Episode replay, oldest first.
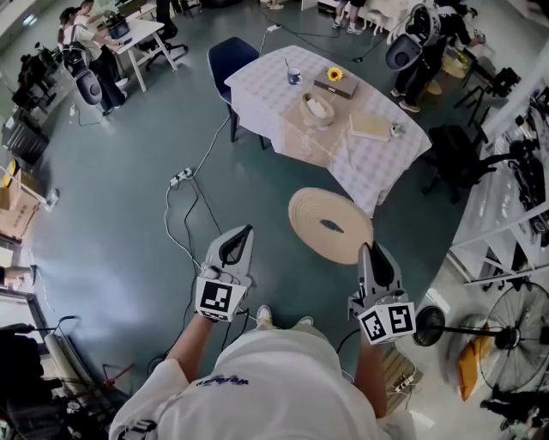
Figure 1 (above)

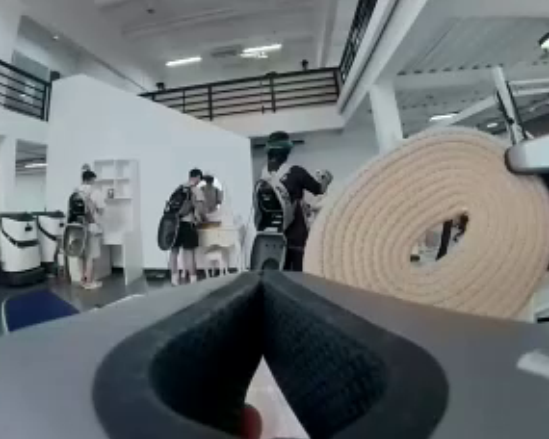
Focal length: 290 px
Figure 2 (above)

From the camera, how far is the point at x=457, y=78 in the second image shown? ~3.51 meters
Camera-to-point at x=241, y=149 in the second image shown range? ~4.44 meters
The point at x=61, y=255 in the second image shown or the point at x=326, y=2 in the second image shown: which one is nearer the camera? the point at x=61, y=255 in the second image shown
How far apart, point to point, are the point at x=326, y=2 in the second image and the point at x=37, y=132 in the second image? ~6.40 meters
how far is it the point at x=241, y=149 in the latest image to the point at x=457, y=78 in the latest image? ~3.47 meters
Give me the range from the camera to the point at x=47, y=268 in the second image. ~4.03 meters
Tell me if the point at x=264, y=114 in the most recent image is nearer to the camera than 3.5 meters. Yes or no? no
